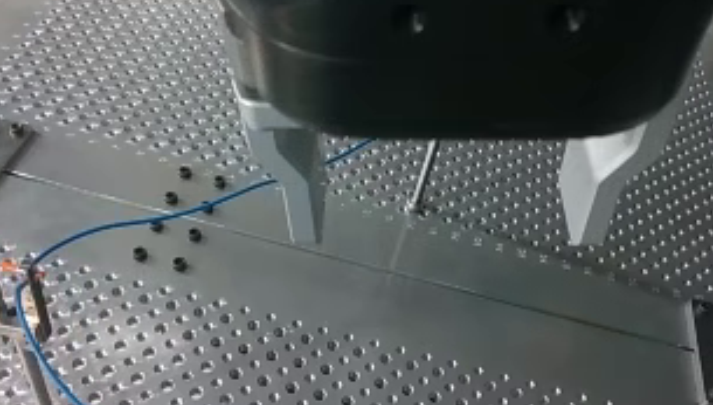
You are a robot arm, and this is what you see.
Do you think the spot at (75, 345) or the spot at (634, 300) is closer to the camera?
spot at (75, 345)
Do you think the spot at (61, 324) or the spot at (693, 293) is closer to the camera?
spot at (61, 324)
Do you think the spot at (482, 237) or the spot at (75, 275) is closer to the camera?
spot at (75, 275)
